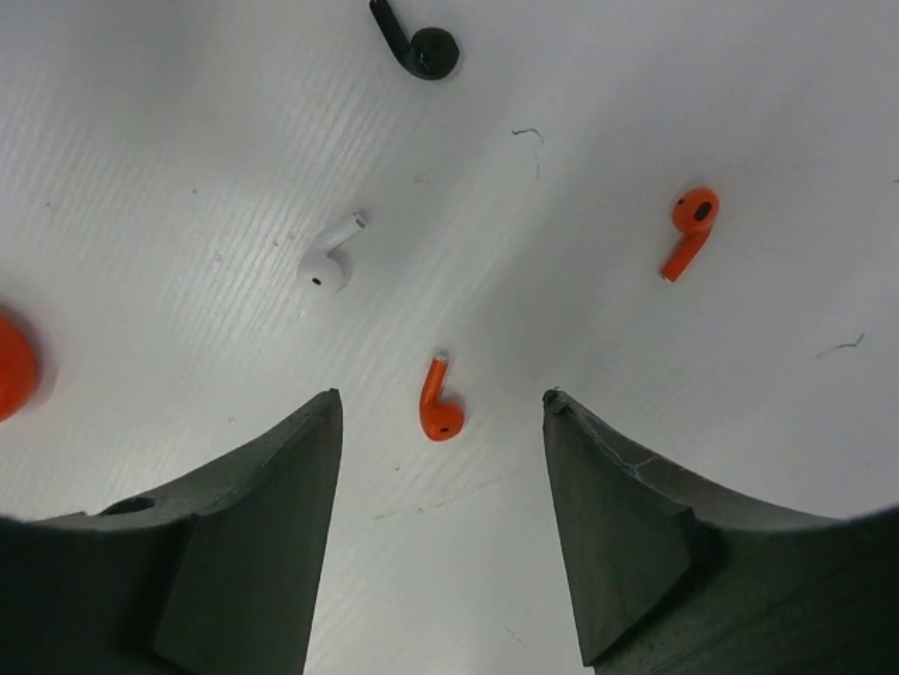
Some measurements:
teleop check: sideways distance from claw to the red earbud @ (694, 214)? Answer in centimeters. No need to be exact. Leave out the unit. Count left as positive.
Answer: -8
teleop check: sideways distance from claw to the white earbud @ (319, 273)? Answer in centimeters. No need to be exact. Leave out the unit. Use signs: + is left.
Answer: +5
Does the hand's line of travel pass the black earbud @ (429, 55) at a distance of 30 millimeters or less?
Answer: No.
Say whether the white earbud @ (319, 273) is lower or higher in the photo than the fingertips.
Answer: Higher.
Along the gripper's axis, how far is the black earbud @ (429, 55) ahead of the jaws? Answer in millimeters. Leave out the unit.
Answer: 95
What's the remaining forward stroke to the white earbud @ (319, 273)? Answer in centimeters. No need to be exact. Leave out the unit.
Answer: 6
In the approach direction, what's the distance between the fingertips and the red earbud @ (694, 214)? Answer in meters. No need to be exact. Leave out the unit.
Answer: 0.06
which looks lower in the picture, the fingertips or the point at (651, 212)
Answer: The fingertips.
